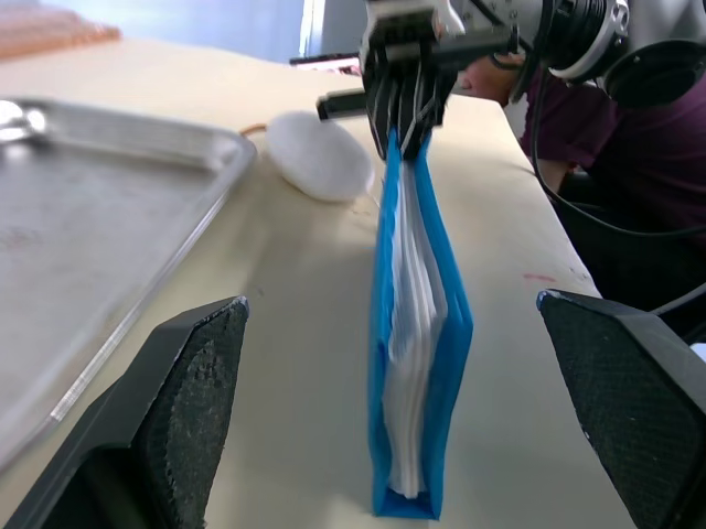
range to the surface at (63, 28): 59.6 centimeters
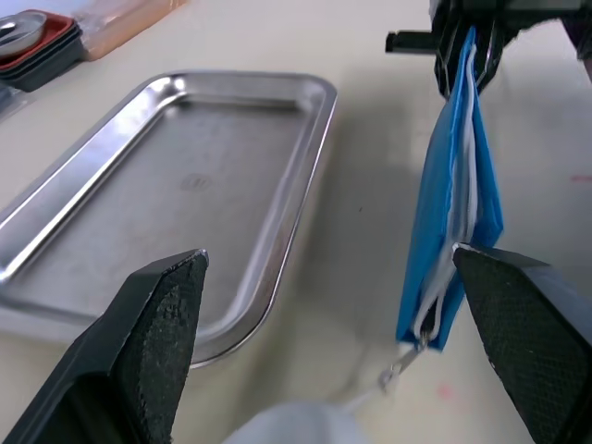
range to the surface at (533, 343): 6.9 centimeters
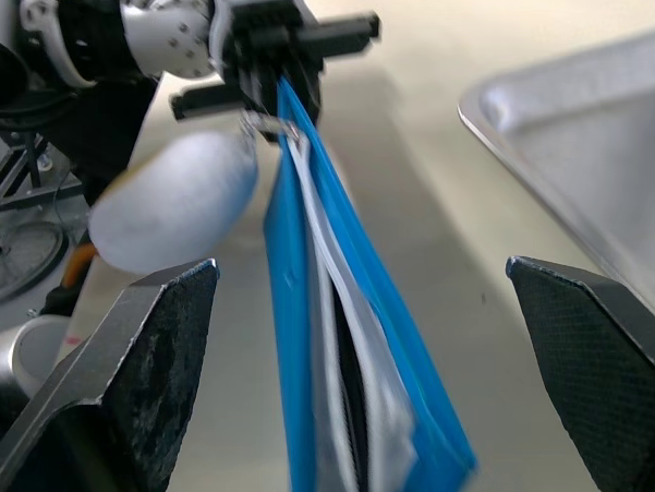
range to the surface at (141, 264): 17.9 centimeters
